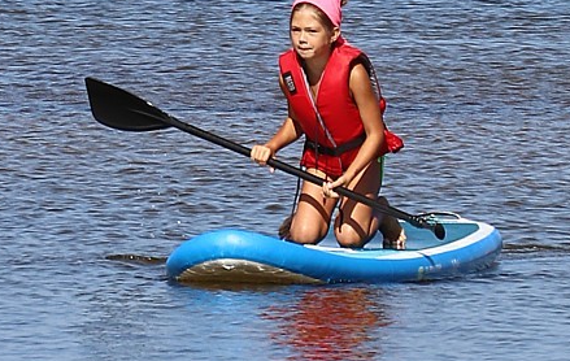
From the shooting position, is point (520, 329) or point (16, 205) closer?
point (520, 329)

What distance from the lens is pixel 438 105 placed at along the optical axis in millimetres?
27389

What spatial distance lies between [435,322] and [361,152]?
1640mm

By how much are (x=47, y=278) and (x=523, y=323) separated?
242cm

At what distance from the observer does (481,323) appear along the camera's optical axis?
17430 millimetres

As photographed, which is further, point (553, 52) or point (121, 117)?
point (553, 52)

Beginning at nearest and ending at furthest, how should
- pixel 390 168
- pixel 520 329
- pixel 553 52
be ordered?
1. pixel 520 329
2. pixel 390 168
3. pixel 553 52

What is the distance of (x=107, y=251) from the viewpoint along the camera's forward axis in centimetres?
1997

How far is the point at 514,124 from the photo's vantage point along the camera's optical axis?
26.3m

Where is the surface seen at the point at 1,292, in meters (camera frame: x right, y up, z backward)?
(-1.18, -0.47, -18.25)

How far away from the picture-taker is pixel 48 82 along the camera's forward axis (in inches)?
1130

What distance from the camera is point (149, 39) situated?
3199 cm

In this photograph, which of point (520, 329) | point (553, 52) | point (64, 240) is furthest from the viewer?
point (553, 52)

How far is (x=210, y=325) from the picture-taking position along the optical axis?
56.7ft

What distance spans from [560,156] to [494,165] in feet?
2.14

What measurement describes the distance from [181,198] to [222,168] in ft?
4.93

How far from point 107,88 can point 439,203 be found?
272cm

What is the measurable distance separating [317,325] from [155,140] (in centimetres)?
802

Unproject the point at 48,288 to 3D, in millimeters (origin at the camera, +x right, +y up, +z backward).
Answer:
(-998, -458, -18425)

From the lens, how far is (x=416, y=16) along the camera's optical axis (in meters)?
34.2

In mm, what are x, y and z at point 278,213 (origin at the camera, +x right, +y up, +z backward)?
(-32, -165, -21674)

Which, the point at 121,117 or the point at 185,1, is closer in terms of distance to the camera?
the point at 121,117

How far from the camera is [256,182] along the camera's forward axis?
2314cm
